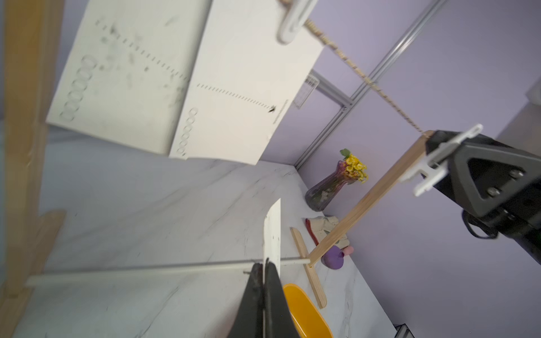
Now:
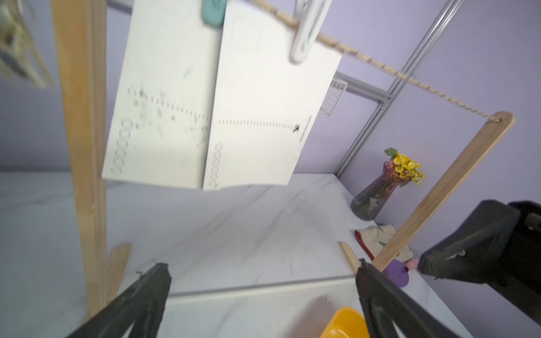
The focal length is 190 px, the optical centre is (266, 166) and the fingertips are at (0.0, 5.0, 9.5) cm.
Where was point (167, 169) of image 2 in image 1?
[132, 126]
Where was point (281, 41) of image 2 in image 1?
[272, 15]
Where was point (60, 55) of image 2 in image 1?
out of view
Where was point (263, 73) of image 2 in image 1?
[250, 44]
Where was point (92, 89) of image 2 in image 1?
[47, 8]
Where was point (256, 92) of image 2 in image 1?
[240, 63]
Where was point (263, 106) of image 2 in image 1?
[245, 79]
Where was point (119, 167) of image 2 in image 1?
[71, 113]
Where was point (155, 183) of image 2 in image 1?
[114, 139]
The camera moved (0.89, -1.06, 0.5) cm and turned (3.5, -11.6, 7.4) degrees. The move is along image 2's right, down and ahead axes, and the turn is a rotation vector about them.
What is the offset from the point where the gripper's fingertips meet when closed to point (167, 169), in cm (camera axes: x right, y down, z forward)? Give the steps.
In image 1: (132, 126)
Lens distortion: small
Without the rotation = (132, 126) rotated by (-3.5, 11.6, -7.4) degrees = (181, 155)
Disparity in x = 181 - 167 = 14 px
Pixels from centre = 181 - 266 = -85 px
Depth = (focal length · move right - pixels from centre · move ahead) / disparity = (190 · 0.89 - (-85) · 0.5) / 14 = (169.1 - (-42.5)) / 14 = 211.6 / 14 = 15.1 cm
Right of the camera = (x - centre x) · depth / focal length = (167 - 266) · 15.1 / 190 = -7.9 cm
Down from the camera = (y - centre y) · depth / focal length = (169 - 166) · 15.1 / 190 = 0.2 cm
From the fingertips = (right, down, depth) - fingertips = (-7.9, 0.2, 15.1) - (0.0, 5.0, 9.5) = (-7.9, -4.8, 5.6) cm
Would closing now pinch that exact spot? no
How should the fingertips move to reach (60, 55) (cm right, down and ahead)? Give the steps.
In image 1: out of view, so can't triangulate
Depth ≈ 9.4 cm
Right of the camera ≈ -10.2 cm
Down from the camera ≈ -5.2 cm
From the fingertips = (right, down, depth) - fingertips = (-10.2, -5.2, 9.4) - (0.0, 5.0, 9.5) = (-10.2, -10.2, -0.1) cm
Would closing now pinch that exact spot? no
